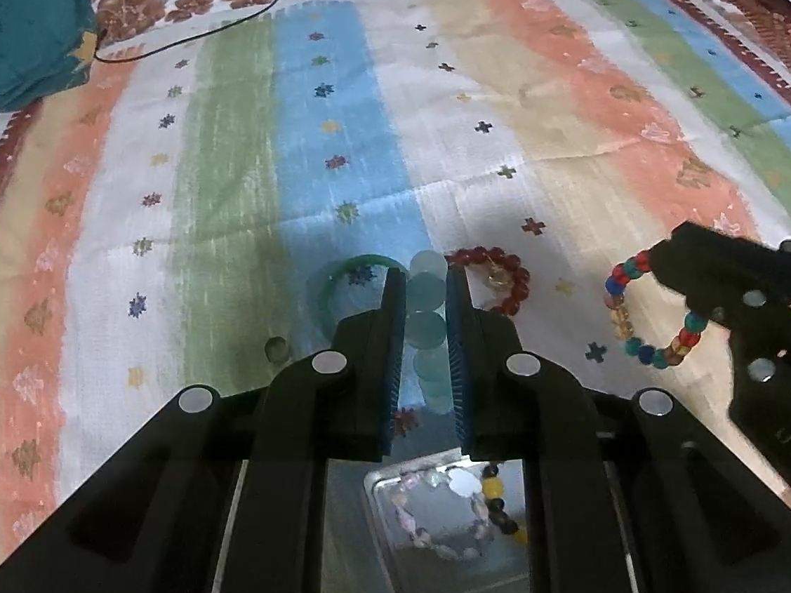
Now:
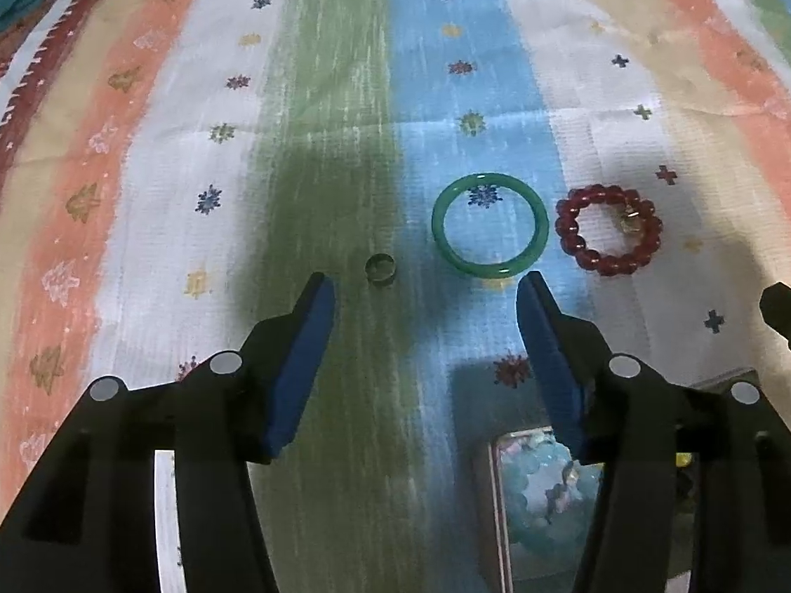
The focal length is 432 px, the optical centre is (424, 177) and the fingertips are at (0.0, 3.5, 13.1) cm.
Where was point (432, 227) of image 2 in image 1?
[319, 309]
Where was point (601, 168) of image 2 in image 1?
[466, 233]
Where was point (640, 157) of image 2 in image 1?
[505, 215]
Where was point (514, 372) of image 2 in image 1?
[402, 423]
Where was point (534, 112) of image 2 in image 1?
[401, 193]
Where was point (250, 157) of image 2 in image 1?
[166, 266]
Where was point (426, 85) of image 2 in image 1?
[307, 184]
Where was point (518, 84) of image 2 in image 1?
[387, 169]
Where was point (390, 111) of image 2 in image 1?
[278, 212]
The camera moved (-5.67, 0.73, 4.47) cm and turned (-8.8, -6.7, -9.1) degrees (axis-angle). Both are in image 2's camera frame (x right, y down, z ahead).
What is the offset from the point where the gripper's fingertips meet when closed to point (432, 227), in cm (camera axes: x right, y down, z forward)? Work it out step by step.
Match in image 1: (319, 309)
Lens distortion: too large to triangulate
Estimated depth ≈ 27.0 cm
Right of the camera = (x - centre x) × depth / focal length = (432 - 424) × 27.0 / 432 = 0.5 cm
Down from the camera = (y - centre y) × depth / focal length = (227 - 177) × 27.0 / 432 = 3.1 cm
From the fingertips = (right, down, depth) - fingertips = (0.5, 3.1, 27.0) - (0.0, 3.5, 13.1) = (0.5, -0.4, 13.9) cm
Between the fingers? no
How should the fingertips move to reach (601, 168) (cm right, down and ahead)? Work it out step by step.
Match in image 1: (466, 233)
Lens distortion: too large to triangulate
Estimated depth ≈ 29.2 cm
Right of the camera ≈ 12.7 cm
Down from the camera ≈ -0.6 cm
From the fingertips = (right, down, depth) - fingertips = (12.7, -0.6, 29.2) - (0.0, 3.5, 13.1) = (12.7, -4.1, 16.1) cm
Between the fingers? no
